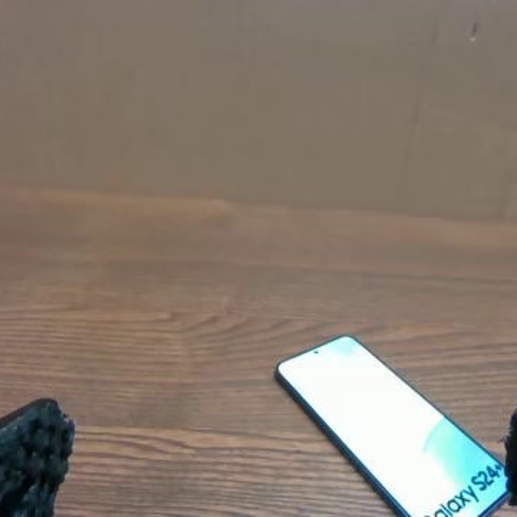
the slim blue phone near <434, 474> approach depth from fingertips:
0.120 m
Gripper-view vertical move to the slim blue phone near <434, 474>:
down
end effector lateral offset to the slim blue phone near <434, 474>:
right 0.083 m
